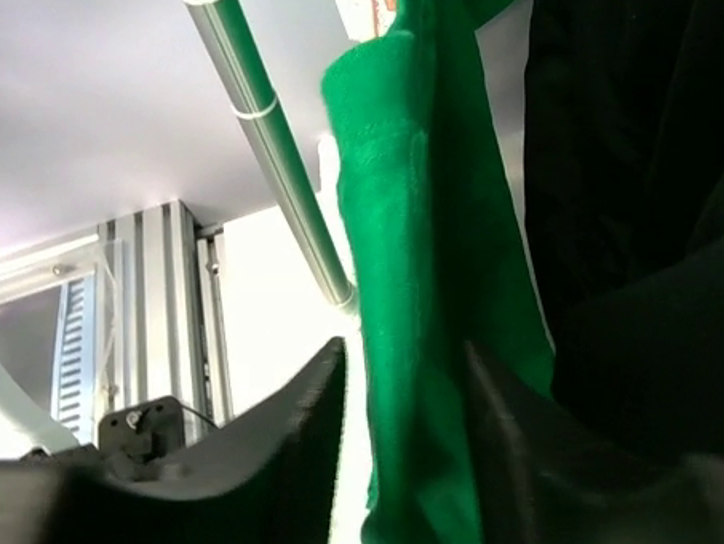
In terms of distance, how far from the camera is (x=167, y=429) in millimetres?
497

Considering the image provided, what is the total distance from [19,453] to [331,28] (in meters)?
0.375

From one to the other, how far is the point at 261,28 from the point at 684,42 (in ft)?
1.197

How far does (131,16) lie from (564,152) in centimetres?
33.0

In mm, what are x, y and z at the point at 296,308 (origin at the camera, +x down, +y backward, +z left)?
(31, -555, 56)

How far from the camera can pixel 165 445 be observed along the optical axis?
491 mm

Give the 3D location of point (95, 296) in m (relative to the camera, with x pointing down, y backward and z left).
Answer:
(0.023, -0.611, 0.252)

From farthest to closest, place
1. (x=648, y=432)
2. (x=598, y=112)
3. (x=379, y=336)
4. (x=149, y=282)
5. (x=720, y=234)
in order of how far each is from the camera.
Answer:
1. (x=149, y=282)
2. (x=598, y=112)
3. (x=648, y=432)
4. (x=720, y=234)
5. (x=379, y=336)

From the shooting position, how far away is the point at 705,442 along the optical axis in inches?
7.93

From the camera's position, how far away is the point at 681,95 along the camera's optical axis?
0.227 metres

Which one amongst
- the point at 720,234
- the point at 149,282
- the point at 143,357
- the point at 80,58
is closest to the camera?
the point at 720,234

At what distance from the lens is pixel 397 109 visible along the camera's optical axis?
0.129m

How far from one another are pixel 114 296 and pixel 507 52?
0.427m

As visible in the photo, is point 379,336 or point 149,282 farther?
point 149,282

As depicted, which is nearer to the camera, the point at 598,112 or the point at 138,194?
the point at 598,112

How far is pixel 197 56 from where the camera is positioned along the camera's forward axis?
1.676 feet

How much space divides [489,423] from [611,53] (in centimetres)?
29.1

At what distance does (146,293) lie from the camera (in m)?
0.599

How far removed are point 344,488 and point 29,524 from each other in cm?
44.4

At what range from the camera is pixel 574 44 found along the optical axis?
367 mm

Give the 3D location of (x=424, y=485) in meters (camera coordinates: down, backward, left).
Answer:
(0.041, -0.119, -0.012)

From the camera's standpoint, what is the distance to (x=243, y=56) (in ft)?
0.939
